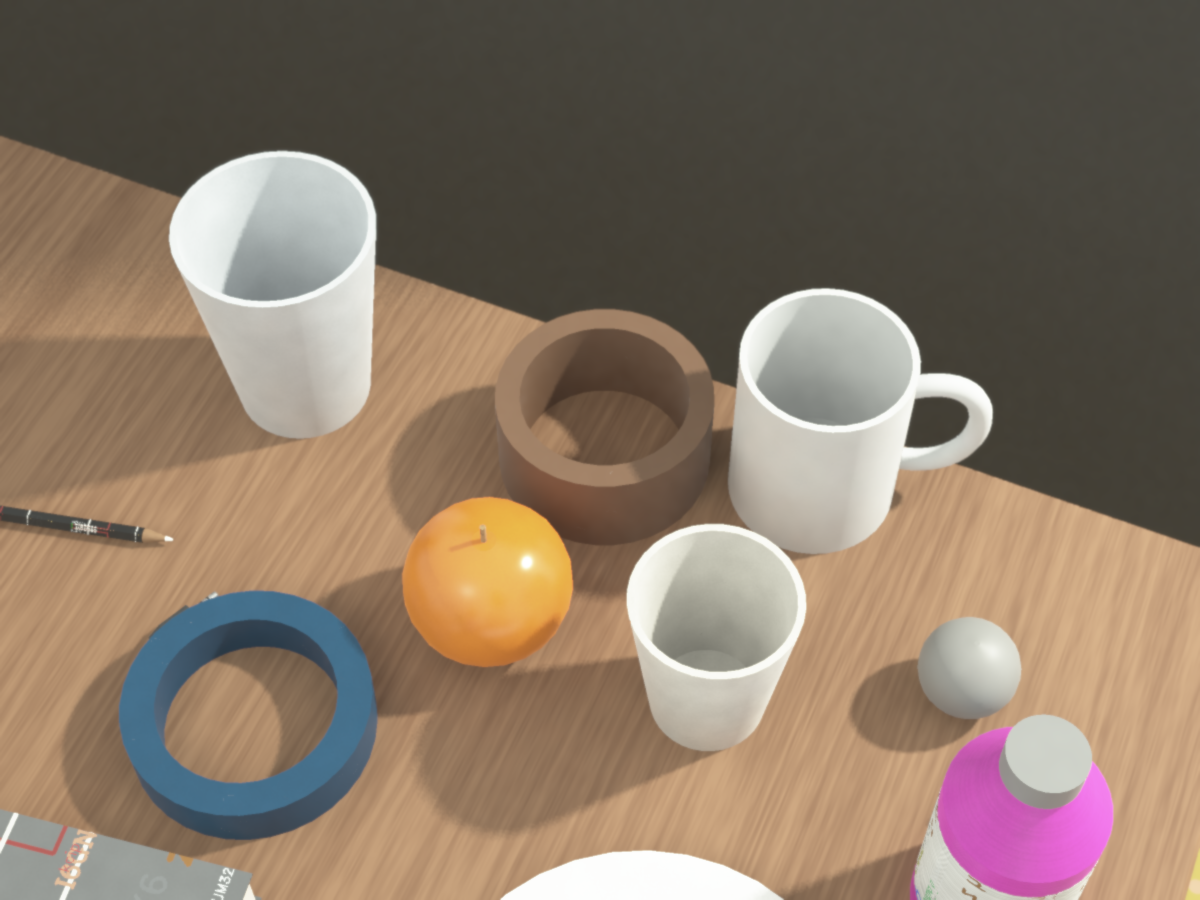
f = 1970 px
What's the distance to the cup at pixel (713,627) from the camera position?
1: 174.5 cm 2: 84.3 cm 3: 747.8 cm 4: 361.2 cm
Answer: 2
What's the distance to the mug at pixel (832,384) from the camera position?
1: 90.2 cm 2: 176.4 cm 3: 46.1 cm
Answer: 1
What's the distance to the bottle at pixel (1016,817) from the camera position?
1: 69.3 cm 2: 39.0 cm 3: 22.0 cm
Answer: 1
What's the distance to point (379,259) from the camera position?
1: 80.6 cm 2: 143.2 cm
Answer: 2
What's the distance to point (643,331) from the camera position?
1: 51.8 cm 2: 29.9 cm 3: 89.9 cm 4: 156.0 cm
Answer: 3
